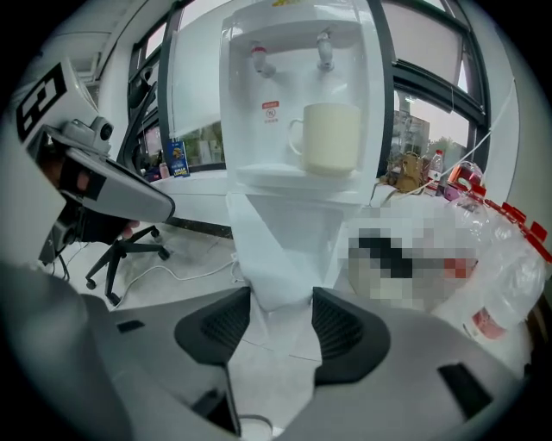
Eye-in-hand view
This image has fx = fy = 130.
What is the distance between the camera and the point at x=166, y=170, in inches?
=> 36.6
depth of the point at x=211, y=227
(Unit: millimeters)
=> 814
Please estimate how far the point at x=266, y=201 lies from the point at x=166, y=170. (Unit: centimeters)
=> 126.0
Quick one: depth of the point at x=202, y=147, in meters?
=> 0.947
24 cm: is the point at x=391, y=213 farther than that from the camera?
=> yep
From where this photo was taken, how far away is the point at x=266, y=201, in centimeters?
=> 30.1
